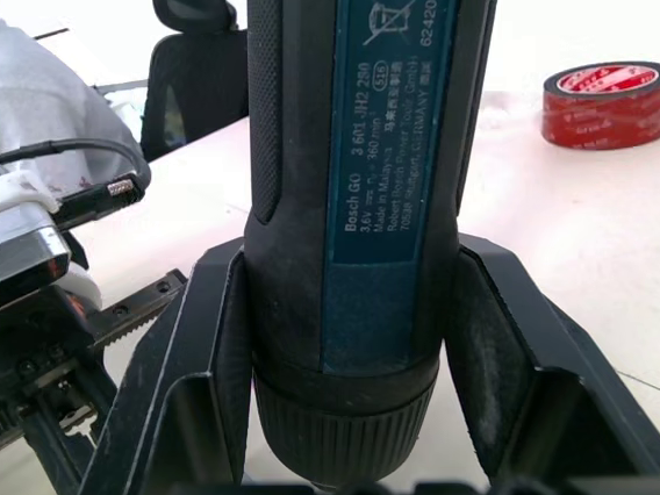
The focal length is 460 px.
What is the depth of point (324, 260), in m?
0.071
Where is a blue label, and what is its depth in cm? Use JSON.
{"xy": [395, 4], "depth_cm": 5.8}
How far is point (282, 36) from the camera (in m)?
0.061
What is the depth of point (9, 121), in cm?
73.1
